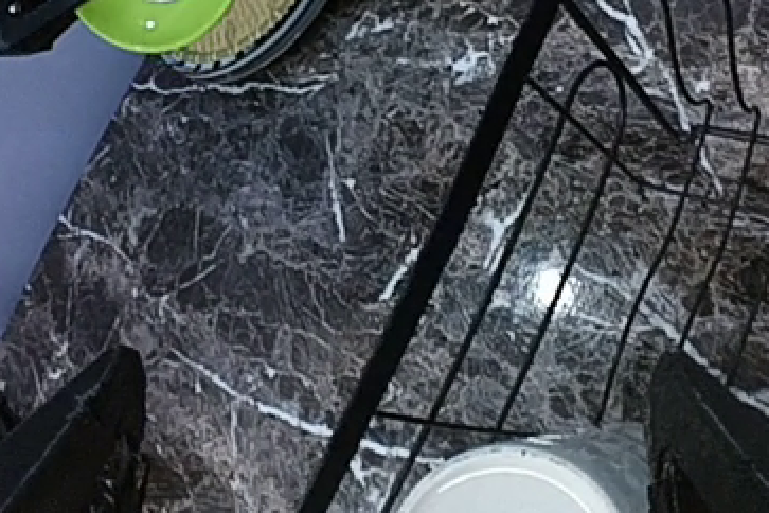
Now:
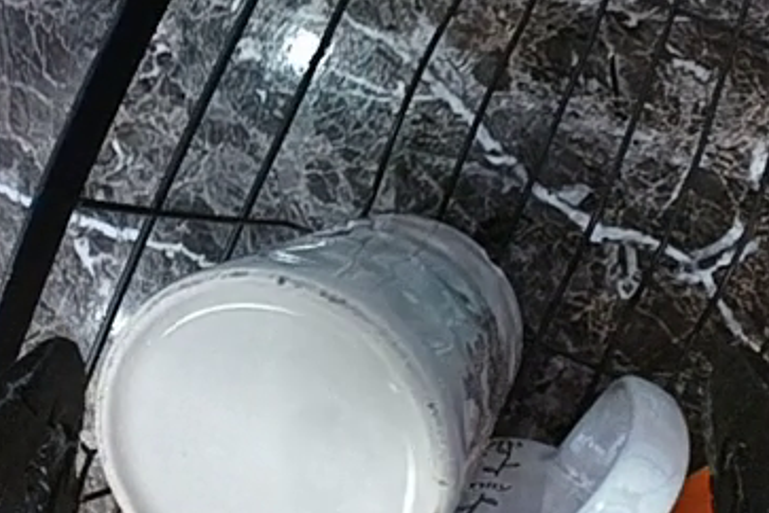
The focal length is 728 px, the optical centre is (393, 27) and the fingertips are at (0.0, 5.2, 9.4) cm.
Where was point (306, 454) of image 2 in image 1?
out of view
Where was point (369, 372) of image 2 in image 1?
[581, 511]
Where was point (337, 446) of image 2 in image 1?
out of view
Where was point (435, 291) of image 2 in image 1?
[636, 466]
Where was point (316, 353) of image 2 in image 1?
[547, 503]
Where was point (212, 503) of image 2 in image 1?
out of view
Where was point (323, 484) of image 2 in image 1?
out of view
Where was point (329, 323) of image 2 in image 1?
[556, 481]
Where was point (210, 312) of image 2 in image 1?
[474, 476]
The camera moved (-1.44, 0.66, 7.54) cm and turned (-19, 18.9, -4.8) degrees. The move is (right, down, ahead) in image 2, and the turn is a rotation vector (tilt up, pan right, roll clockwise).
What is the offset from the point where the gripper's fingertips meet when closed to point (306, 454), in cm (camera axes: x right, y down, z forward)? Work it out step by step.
Match in image 1: out of view, so can't triangulate
Depth ≈ 11.7 cm
Right of the camera ≈ -1.6 cm
Down from the camera ≈ 7.8 cm
From the fingertips = (right, down, depth) − fingertips = (-1.6, 7.8, 11.7) − (0.0, 5.2, 9.4) = (-1.6, 2.6, 2.3) cm
Between the fingers? no
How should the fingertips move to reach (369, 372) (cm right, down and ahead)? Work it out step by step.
Match in image 1: (581, 511)
Lens distortion: too large to triangulate
Depth ≈ 11.9 cm
Right of the camera ≈ -0.4 cm
Down from the camera ≈ 6.1 cm
From the fingertips = (right, down, depth) − fingertips = (-0.4, 6.1, 11.9) − (0.0, 5.2, 9.4) = (-0.4, 0.9, 2.5) cm
Between the fingers? no
